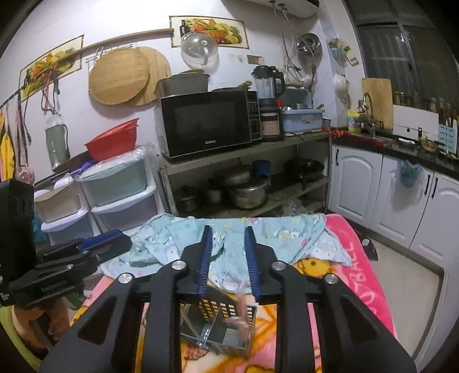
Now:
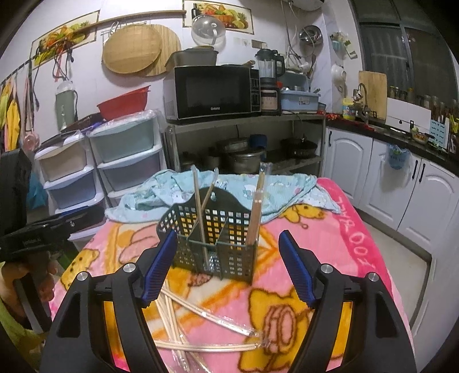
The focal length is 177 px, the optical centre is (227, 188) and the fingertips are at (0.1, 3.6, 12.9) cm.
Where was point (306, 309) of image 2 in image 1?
out of view
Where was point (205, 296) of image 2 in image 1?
[201, 370]
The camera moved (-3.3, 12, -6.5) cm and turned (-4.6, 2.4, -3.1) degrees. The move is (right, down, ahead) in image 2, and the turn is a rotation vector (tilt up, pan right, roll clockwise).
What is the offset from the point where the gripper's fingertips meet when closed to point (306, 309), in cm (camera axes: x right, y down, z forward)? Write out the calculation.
Same point in image 1: out of view, so can't triangulate
Depth ≈ 22.9 cm
Right of the camera ≈ 13.7 cm
Down from the camera ≈ 21.0 cm
From the fingertips = (right, down, depth) - fingertips = (13.7, 21.0, 22.9) - (0.1, 3.6, 12.9) = (13.6, 17.4, 10.0) cm
Between the fingers? no
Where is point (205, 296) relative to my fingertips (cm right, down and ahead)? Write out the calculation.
Same point in image 1: (201, 370)
Lens distortion: too large to triangulate
Depth ≈ 27.7 cm
Right of the camera ≈ -4.1 cm
Down from the camera ≈ 19.8 cm
From the fingertips = (right, down, depth) - fingertips = (-4.1, 19.8, 27.7) - (0.1, 3.6, 12.9) = (-4.2, 16.2, 14.8) cm
Between the fingers? no
